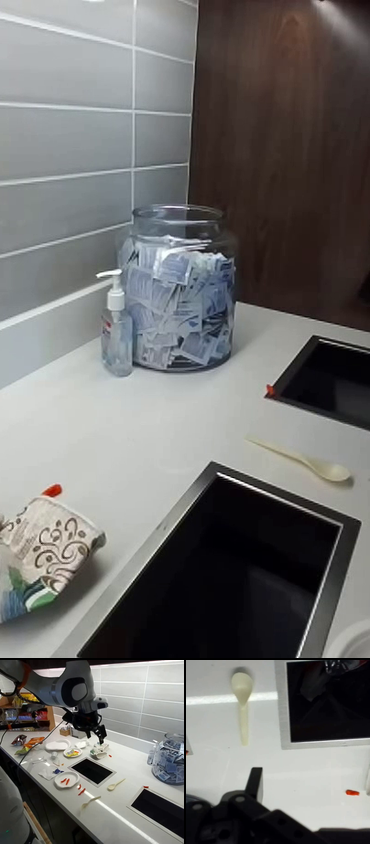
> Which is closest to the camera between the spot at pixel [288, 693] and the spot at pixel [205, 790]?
That's the spot at pixel [288, 693].
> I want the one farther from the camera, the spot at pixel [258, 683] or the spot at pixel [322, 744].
The spot at pixel [322, 744] sits farther back.
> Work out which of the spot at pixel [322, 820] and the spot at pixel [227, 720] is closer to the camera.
The spot at pixel [227, 720].
